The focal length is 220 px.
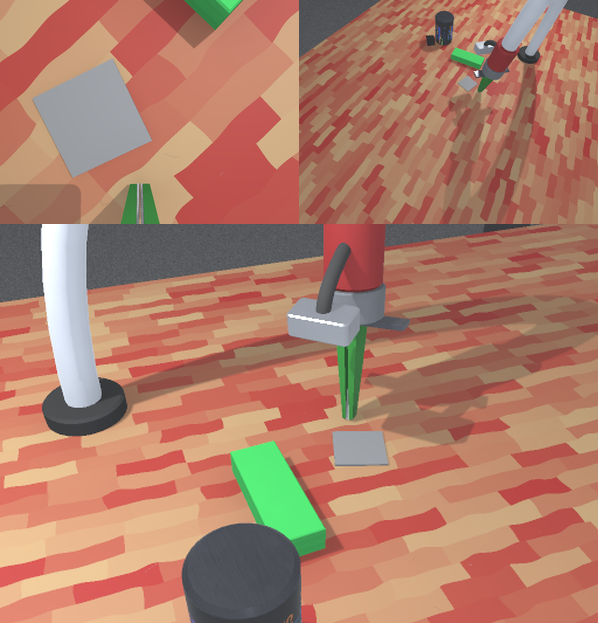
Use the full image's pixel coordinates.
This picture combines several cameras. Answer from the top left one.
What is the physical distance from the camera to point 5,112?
0.134m

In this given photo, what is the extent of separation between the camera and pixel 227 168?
13.3cm

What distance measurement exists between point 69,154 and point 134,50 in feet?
0.244

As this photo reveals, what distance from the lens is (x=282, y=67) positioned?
12.9 centimetres

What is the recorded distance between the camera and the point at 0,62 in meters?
0.133

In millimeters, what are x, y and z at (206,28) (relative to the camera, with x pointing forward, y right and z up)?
(129, 33, 49)

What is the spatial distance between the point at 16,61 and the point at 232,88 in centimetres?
13.1

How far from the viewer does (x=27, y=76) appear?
13.3 centimetres

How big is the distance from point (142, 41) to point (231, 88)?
6.0cm

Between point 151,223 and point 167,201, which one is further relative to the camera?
point 167,201

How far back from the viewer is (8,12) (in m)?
0.132

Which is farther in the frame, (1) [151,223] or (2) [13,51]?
(2) [13,51]

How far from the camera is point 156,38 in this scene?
13.0cm

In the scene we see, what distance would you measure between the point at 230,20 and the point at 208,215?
0.118 metres

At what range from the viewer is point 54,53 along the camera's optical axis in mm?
132

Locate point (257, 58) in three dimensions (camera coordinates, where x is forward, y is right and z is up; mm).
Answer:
(129, 64, 31)

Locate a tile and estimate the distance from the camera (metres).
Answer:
(92,118), 0.131 metres
